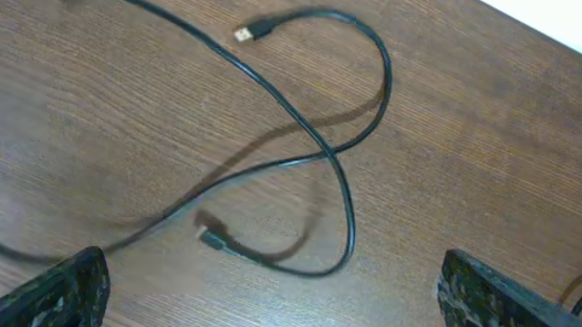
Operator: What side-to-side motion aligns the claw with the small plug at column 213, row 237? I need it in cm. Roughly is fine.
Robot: left 5 centimeters
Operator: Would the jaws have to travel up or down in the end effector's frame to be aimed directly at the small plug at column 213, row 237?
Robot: down
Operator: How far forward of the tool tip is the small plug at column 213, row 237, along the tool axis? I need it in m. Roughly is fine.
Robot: 0.19 meters
